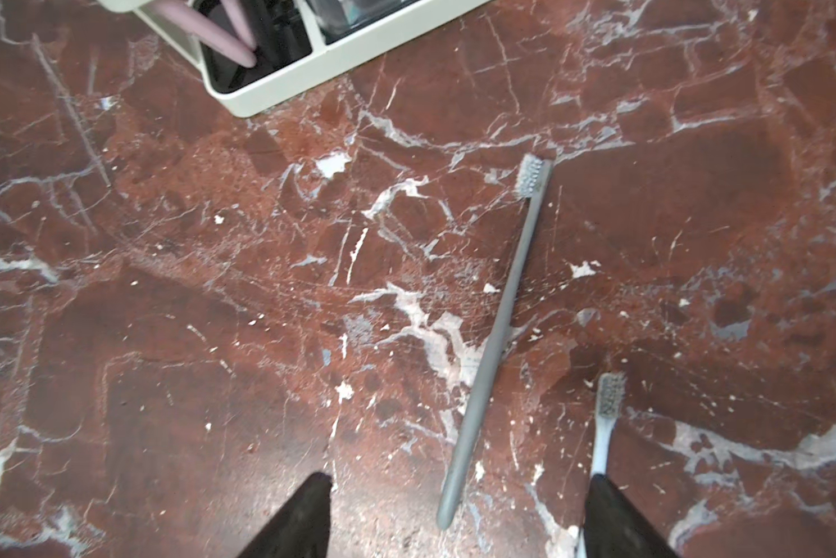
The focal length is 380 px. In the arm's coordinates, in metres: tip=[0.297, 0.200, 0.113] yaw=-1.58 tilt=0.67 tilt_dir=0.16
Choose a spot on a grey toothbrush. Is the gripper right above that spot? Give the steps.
Grey toothbrush: at (536, 168)
Where the gripper would land: (481, 423)
Offset right in the image: about 0.031 m
Offset up in the image: about 0.124 m
Image right, in the arm's axes = (cos(yaw), sin(yaw)) = (cos(-1.58), sin(-1.58)) = (-0.009, -1.000)
Image up, in the arm's axes = (-sin(yaw), cos(yaw)) = (1.000, -0.009)
Move = offset right * image right + offset up * image up = 0.031 * (-0.009, -1.000) + 0.124 * (1.000, -0.009) = (0.124, -0.032) m
Goal = tip + move = (0.297, 0.200) + (0.124, -0.032) = (0.421, 0.168) m
Distance to move = sqrt(0.124^2 + (-0.032)^2) = 0.128 m
Lined up (within 0.02 m)? 0.128 >= 0.02, so no
